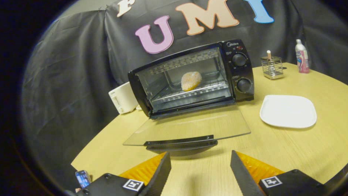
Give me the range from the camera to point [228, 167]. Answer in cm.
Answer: Around 13.6 centimeters.
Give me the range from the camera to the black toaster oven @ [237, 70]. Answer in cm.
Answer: Around 25.1 centimeters.
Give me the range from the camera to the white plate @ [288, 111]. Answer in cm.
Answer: Around 17.2 centimeters.
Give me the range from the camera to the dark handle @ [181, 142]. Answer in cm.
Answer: Around 17.1 centimeters.
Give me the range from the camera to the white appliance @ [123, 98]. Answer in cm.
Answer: Around 61.5 centimeters.
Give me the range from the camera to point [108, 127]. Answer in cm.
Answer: Around 54.7 centimeters.
